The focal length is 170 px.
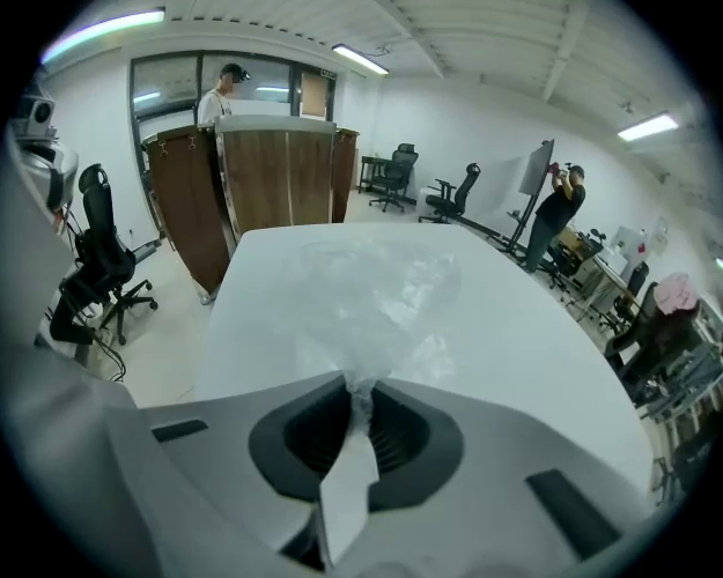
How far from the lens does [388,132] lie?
2950 millimetres

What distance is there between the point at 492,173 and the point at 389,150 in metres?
2.138

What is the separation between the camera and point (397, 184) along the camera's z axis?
273.6cm

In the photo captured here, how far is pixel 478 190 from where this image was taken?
257.7cm

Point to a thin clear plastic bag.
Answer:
(376, 301)

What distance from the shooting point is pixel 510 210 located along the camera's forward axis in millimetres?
2370

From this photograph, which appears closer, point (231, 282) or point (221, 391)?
point (221, 391)

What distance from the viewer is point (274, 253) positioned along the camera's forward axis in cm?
26.8

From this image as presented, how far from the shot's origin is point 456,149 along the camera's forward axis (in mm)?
2426

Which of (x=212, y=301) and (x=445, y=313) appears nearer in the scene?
(x=445, y=313)

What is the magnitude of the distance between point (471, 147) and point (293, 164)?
127.20 inches

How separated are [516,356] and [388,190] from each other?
133.91 inches

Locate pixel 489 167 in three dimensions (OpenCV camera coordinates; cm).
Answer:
(222.7, -211.6, 223.8)

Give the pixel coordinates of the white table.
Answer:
(532, 331)

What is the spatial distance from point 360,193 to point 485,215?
2666mm

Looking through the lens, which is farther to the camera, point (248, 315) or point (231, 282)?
point (231, 282)

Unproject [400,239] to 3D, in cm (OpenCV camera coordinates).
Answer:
(8.2, -10.3, 35.2)

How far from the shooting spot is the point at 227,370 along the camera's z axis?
13.2 cm

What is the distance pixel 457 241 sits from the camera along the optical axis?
0.395m
